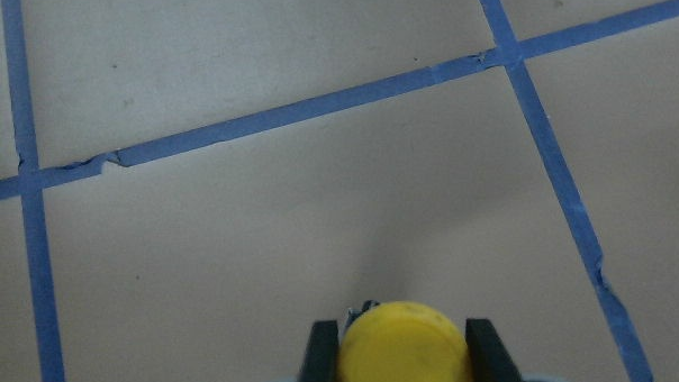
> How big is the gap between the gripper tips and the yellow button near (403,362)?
Around 2.0 cm
